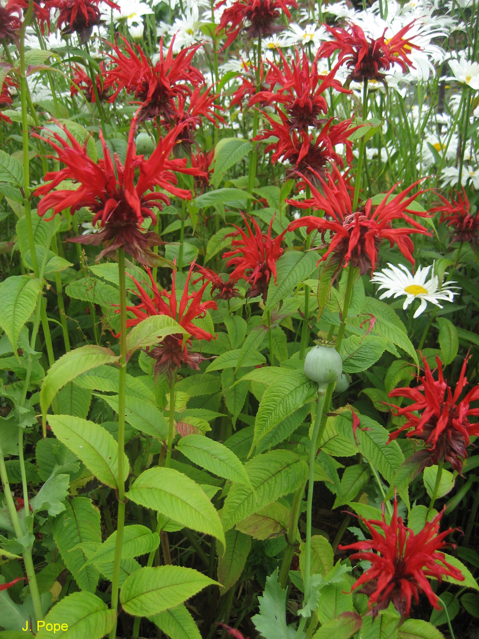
width of the green poppy seed pod at (323, 366)?
=> 0.9 in.
How wide is the red bee balm flower at (115, 192) from the gripper's point of view?
=> 3.0 in.
How far do you reckon the green leaf at (176, 500) is from the tall flower stem at (309, 492)?
=> 3.4 in.
